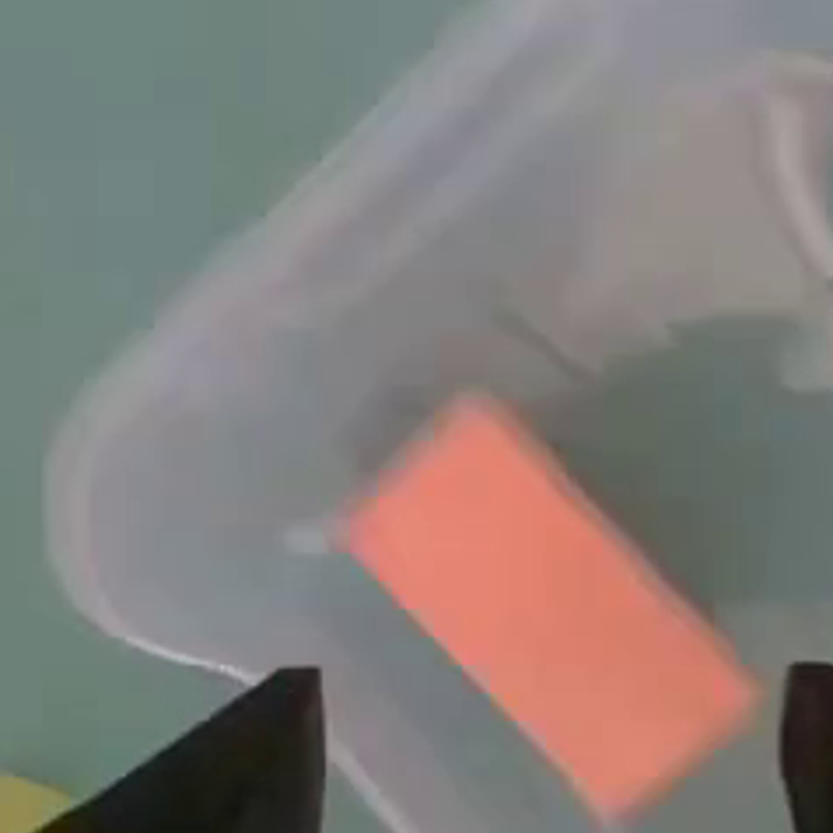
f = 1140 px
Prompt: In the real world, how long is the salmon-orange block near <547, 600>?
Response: Probably 7 cm.

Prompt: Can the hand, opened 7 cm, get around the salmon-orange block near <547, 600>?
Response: yes

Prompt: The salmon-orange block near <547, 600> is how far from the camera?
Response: The camera is 18 cm from the salmon-orange block near <547, 600>.

